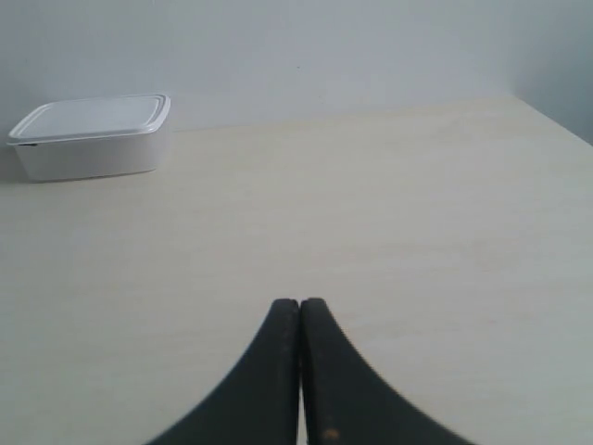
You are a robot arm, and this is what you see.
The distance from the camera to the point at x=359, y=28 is 66.6cm.
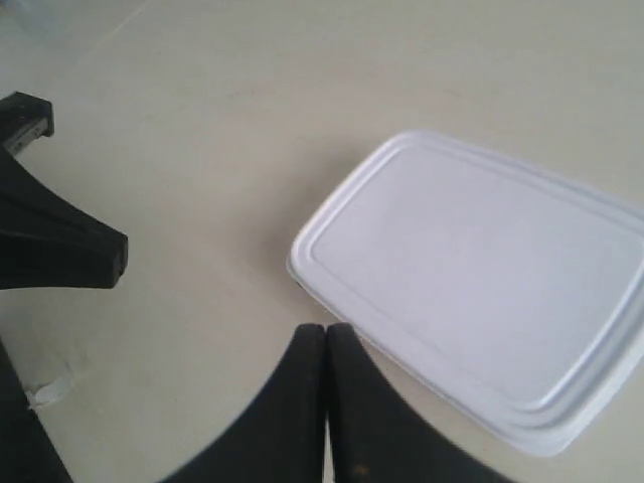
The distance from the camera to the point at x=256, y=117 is 54.1cm.
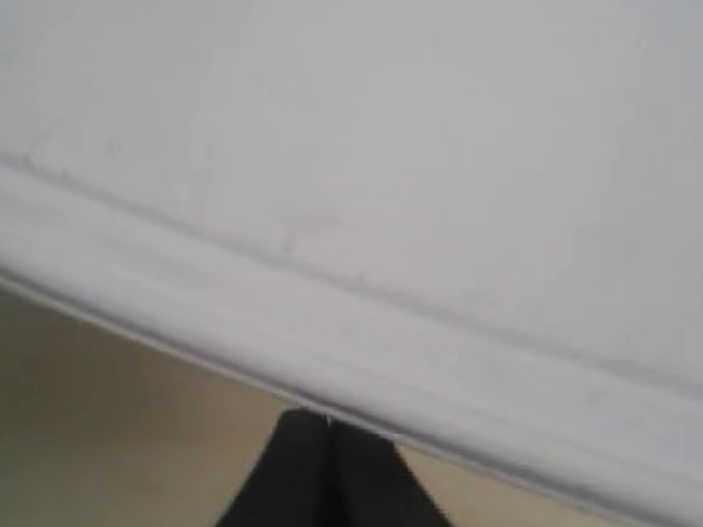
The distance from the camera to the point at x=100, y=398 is 18.5cm.
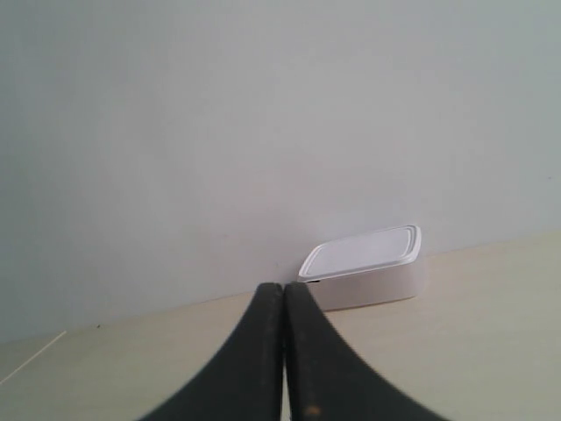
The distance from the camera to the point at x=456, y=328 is 52.7cm.
